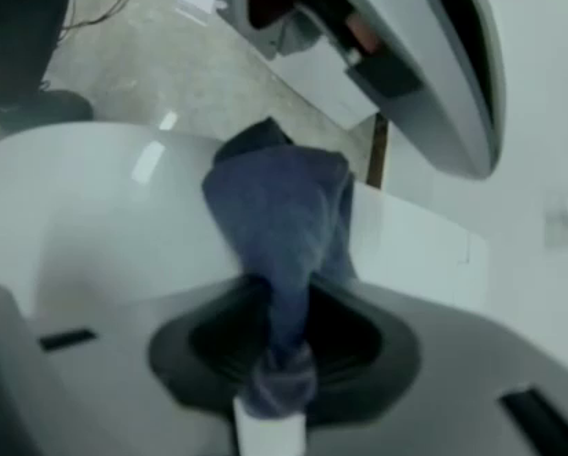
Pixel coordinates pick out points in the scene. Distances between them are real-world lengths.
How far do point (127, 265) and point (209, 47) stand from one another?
78.1 cm

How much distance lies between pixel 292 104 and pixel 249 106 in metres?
0.18

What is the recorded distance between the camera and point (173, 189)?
0.10 m

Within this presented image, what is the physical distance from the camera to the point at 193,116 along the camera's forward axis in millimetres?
529

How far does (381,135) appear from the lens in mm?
878

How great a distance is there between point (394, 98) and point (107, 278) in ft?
0.47

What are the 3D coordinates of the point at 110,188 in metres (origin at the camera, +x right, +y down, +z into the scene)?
(-0.083, -0.015, 0.081)

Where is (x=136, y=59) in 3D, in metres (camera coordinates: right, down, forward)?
(-0.467, -0.487, 0.419)

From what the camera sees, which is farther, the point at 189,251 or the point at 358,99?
the point at 358,99

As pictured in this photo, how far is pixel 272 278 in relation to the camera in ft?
0.34

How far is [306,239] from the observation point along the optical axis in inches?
4.16

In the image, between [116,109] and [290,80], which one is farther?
[290,80]

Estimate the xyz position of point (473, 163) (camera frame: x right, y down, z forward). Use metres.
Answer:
(0.071, -0.020, 0.059)

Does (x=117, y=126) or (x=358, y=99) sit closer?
(x=117, y=126)

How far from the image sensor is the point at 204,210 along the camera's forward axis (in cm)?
10.3

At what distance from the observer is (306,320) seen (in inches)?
4.07

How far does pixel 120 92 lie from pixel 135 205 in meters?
0.64

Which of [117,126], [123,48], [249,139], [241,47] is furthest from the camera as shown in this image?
[241,47]

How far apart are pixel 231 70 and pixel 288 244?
72.9 centimetres

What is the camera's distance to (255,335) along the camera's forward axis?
98 mm

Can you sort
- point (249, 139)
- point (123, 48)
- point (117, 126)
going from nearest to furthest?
point (117, 126) → point (249, 139) → point (123, 48)

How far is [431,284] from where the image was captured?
0.21m

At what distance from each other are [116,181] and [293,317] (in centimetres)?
10.7
